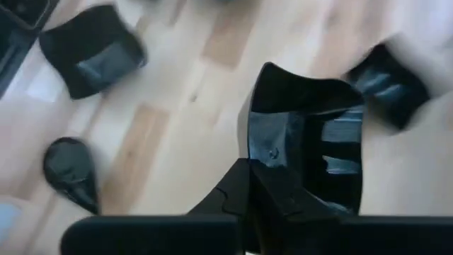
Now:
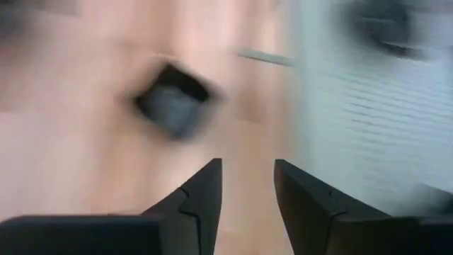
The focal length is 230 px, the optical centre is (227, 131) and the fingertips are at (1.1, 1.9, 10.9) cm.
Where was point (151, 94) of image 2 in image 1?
[360, 73]
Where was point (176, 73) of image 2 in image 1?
[387, 54]
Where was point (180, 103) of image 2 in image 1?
[388, 87]
